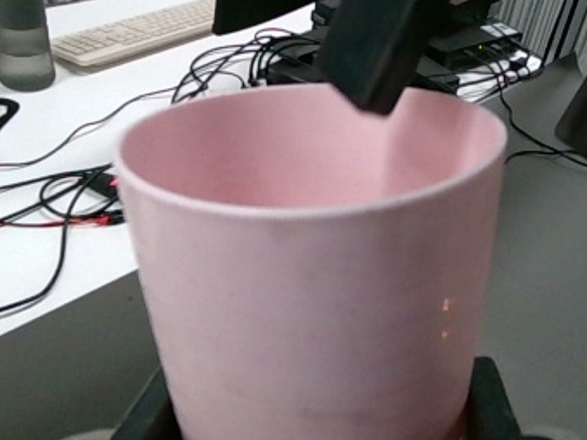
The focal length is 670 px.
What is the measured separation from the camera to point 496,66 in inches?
49.95

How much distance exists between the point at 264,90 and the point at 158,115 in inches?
1.02

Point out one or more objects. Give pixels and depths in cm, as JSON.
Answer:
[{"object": "cup", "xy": [316, 314], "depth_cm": 9.7}]

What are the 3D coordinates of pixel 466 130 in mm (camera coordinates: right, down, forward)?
(36, -18, 135)

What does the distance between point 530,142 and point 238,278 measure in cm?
105.9

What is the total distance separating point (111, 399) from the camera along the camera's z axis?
25.21 inches

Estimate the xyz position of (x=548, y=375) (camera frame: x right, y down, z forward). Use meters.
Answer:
(0.270, 0.165, 0.699)

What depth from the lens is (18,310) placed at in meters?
0.72

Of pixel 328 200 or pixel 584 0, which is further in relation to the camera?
pixel 584 0

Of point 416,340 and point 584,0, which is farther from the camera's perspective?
point 584,0

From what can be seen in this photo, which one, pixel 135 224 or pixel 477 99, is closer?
pixel 135 224

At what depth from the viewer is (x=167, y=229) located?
0.10 meters

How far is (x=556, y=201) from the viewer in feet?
3.11

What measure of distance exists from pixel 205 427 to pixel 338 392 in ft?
0.09

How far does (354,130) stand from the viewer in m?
0.15

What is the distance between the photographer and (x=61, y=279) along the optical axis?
75.6 cm

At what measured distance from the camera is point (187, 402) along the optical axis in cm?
12.1
